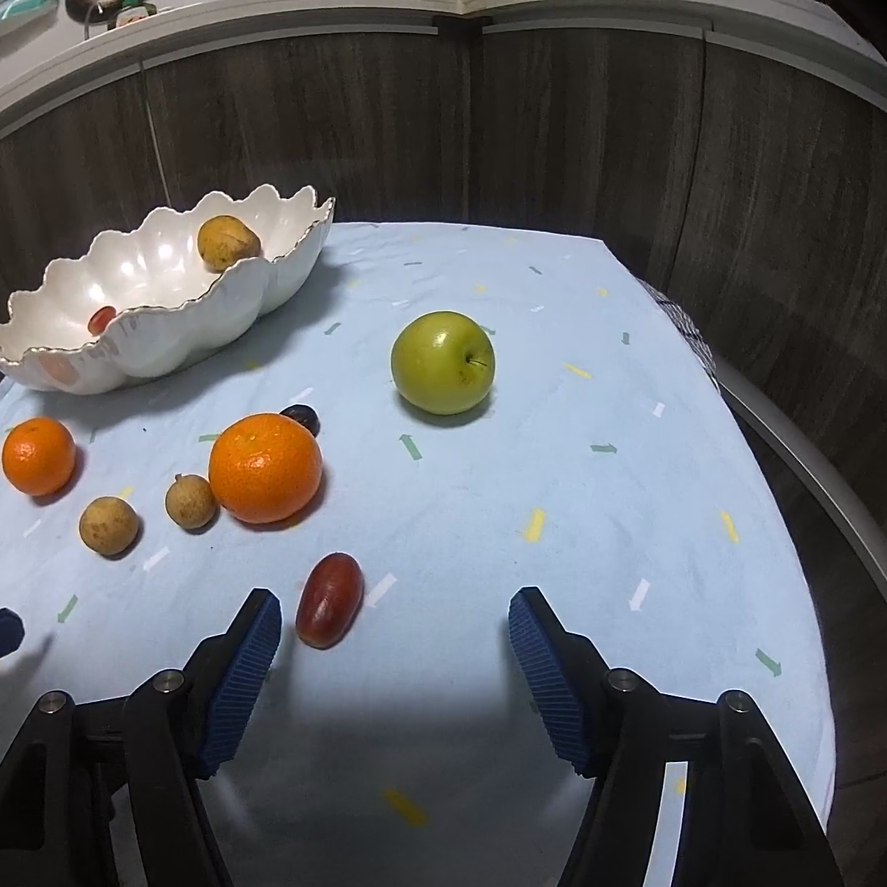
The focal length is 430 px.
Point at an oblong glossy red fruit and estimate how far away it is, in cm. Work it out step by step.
Pixel: (331, 594)
Opposite edges: (304, 588), (355, 612)
Span in pixels = √((355 − 304)² + (612 − 588)²) = 56 px
True span ≈ 1.8 cm
Distance from the camera = focal length × true span / span in pixels = 430 × 1.8 / 56 = 13.8 cm
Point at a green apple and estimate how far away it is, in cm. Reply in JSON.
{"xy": [443, 360], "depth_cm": 17.6}
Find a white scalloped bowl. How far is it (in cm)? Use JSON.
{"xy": [179, 310], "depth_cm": 18.3}
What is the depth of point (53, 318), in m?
0.269
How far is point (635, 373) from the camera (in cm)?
21.6
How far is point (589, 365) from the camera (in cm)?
22.3
